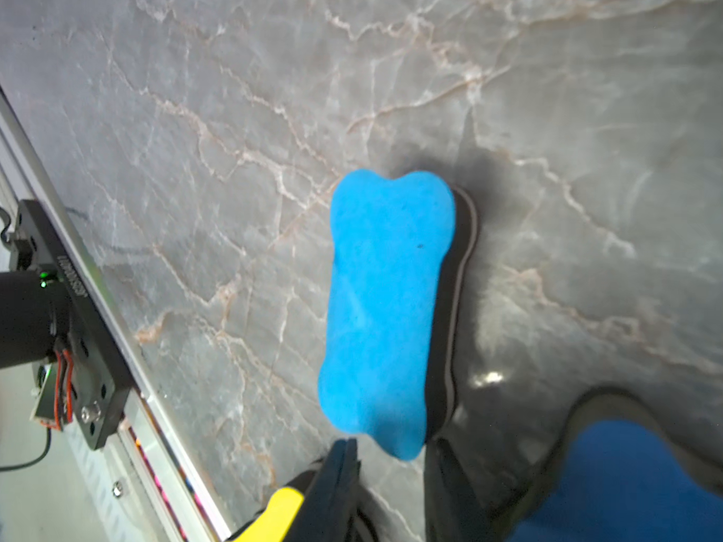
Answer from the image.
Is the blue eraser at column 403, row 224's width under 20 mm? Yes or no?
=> no
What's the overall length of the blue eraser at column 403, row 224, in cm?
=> Around 6.6 cm long.
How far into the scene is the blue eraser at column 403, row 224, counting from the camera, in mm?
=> 89 mm, roughly.
